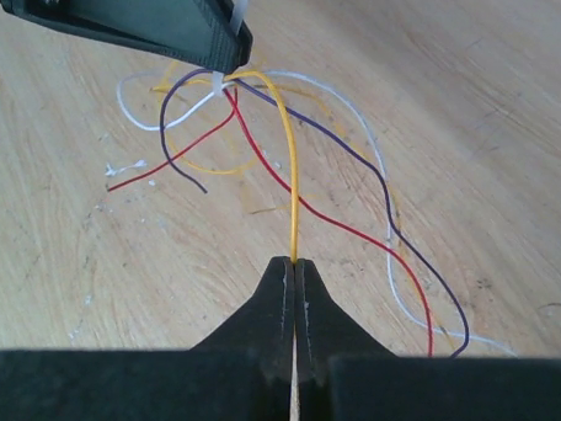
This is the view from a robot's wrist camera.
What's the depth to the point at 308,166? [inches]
Maybe 15.1 in.

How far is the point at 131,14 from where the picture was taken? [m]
Roughly 0.185 m from the viewpoint.

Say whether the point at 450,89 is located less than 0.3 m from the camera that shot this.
Nope.

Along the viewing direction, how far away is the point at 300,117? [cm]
The depth is 40.2 cm.

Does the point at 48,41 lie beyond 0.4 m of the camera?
Yep.

